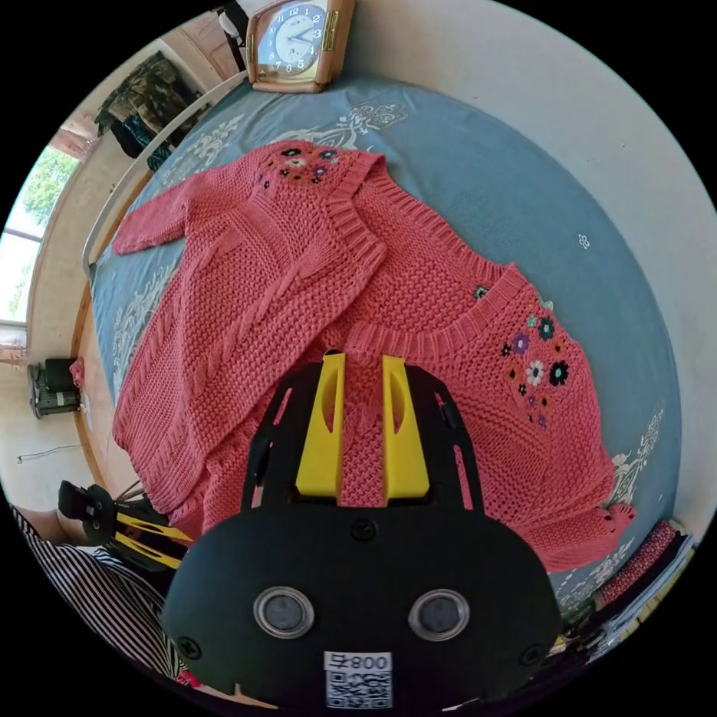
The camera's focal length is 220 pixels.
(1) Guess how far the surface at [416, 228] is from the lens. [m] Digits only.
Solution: 0.206
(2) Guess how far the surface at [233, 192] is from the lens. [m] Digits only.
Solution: 0.244
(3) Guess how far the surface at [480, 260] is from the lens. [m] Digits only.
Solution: 0.198
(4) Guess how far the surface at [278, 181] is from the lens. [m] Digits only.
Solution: 0.202
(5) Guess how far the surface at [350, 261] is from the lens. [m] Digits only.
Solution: 0.212
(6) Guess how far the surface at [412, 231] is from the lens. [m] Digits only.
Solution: 0.208
